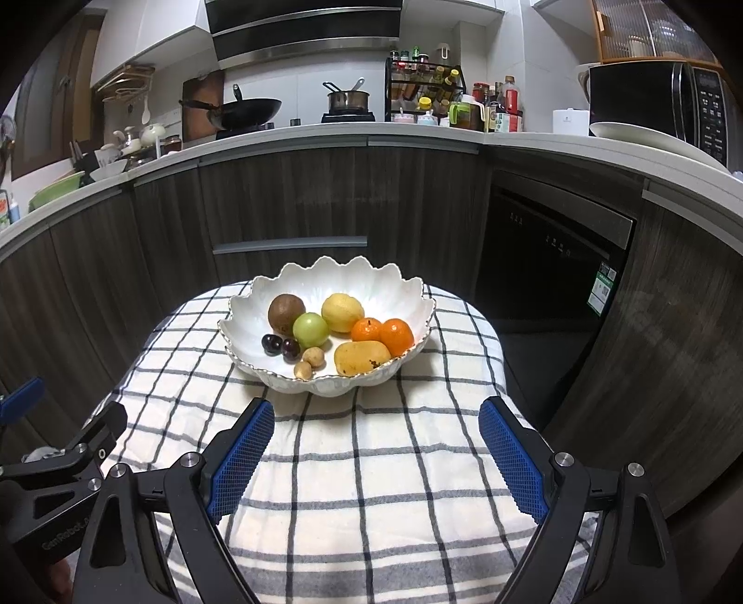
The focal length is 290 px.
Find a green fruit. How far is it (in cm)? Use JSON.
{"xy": [310, 330], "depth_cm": 35.9}
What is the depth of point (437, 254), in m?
0.976
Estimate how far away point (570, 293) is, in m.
0.468
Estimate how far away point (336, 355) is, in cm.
34.0
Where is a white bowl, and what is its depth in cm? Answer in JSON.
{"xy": [385, 296], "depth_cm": 45.3}
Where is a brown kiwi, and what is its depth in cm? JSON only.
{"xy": [287, 307], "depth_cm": 38.4}
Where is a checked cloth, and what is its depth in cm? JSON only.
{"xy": [377, 494], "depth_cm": 22.5}
